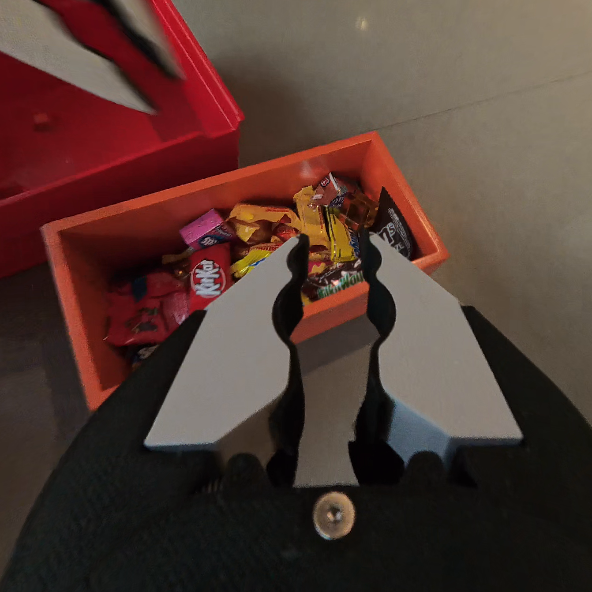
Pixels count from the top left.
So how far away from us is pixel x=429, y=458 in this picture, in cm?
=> approximately 6.0 centimetres
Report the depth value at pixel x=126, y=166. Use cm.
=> approximately 26.9 centimetres
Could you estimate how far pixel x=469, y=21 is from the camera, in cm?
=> approximately 47.6 centimetres
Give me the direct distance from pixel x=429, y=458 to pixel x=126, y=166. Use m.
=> approximately 0.281 metres
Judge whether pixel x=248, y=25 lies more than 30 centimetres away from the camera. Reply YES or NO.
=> YES
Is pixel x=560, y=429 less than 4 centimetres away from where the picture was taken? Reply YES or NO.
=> NO
